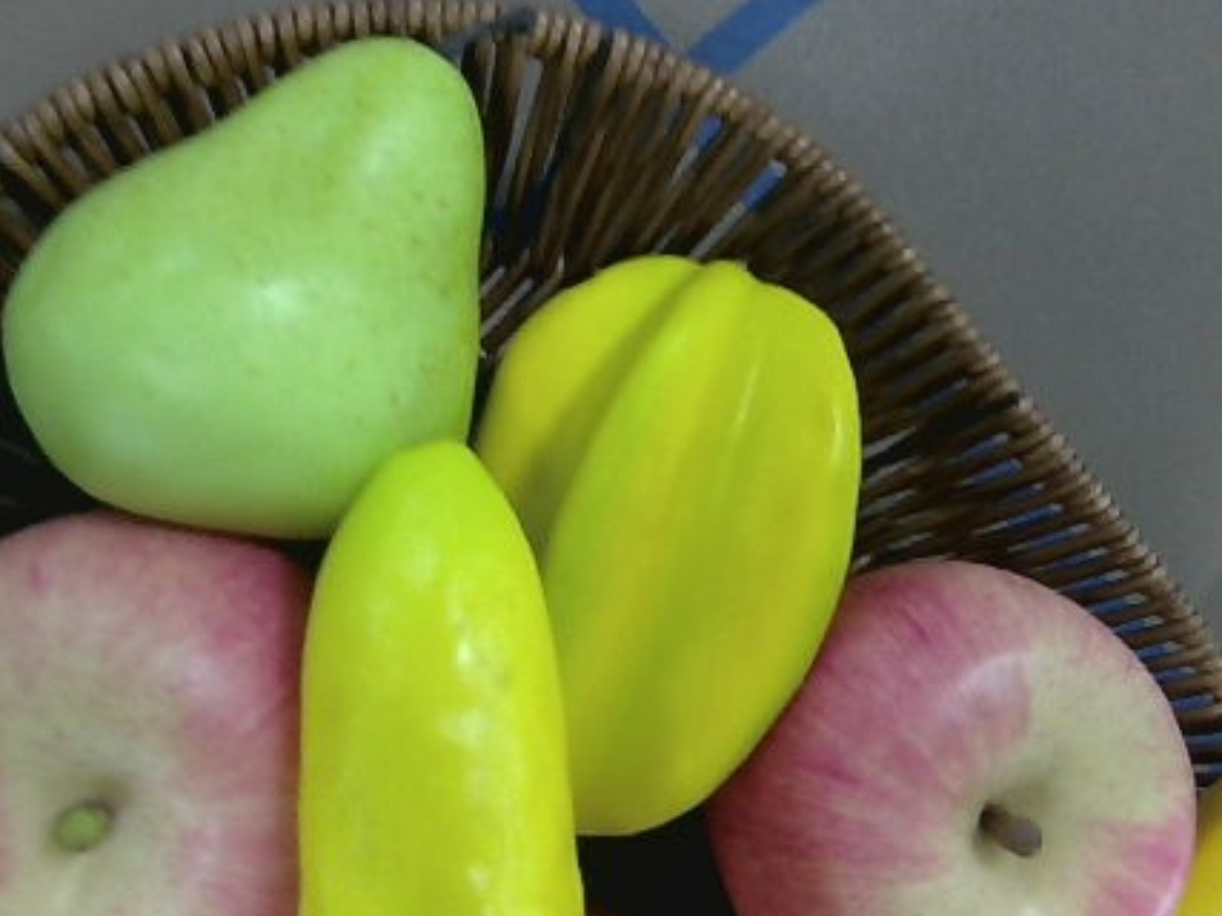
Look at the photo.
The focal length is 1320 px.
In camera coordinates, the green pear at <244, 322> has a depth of 19.7 centimeters.
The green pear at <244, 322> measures 8.0 centimeters across.
